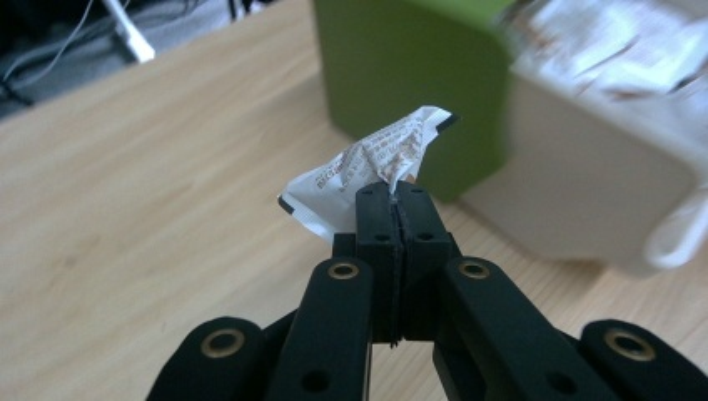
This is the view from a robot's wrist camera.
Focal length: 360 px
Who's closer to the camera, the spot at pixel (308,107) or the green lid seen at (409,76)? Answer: The green lid seen at (409,76) is closer to the camera.
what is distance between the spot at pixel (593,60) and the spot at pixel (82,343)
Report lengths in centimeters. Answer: Looks like 32.8 cm.
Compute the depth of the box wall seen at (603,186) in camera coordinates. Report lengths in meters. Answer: The box wall seen at (603,186) sits about 0.152 m away.
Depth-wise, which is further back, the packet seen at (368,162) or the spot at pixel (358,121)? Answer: The spot at pixel (358,121) is further.
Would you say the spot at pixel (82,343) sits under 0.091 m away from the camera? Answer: Nope
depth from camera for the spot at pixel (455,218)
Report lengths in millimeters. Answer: About 243 mm.
